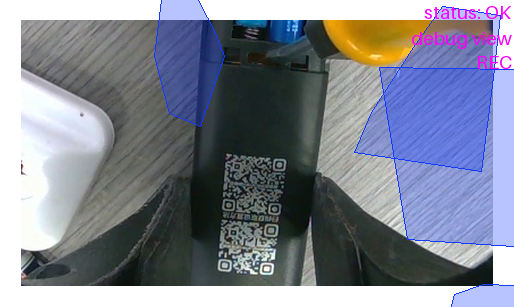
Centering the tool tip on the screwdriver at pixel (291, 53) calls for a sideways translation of 12 mm to the right.
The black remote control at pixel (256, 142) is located 22 mm from the end effector's fingertips.
